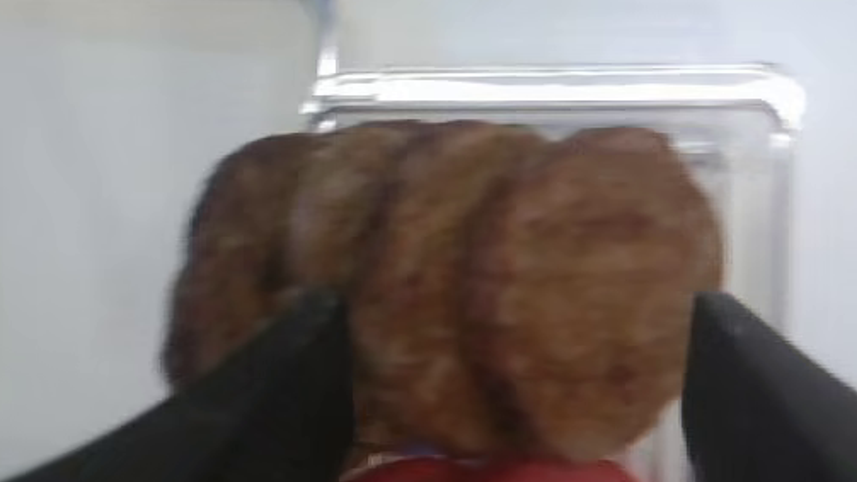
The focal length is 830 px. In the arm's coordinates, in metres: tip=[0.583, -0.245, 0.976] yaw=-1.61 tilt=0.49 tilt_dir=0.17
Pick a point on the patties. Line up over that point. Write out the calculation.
Patties: at (472, 286)
Going straight down, the gripper lands at: (553, 316)
Offset right in the picture ≈ -0.018 m
Offset up in the picture ≈ 0.008 m
Picture right, in the arm's axes = (cos(yaw), sin(yaw)) = (cos(-1.61), sin(-1.61)) = (-0.039, -0.999)
Picture up, in the arm's axes = (-sin(yaw), cos(yaw)) = (0.999, -0.039)
Move = offset right × picture right + offset up × picture up = -0.018 × (-0.039, -0.999) + 0.008 × (0.999, -0.039) = (0.009, 0.018) m
Target = tip + move = (0.583, -0.245) + (0.009, 0.018) = (0.592, -0.227) m
Distance to move = √(0.009² + 0.018²) = 0.02012 m
Lined up to begin with (within 0.02 m)? 0.02012 ≥ 0.02, so no
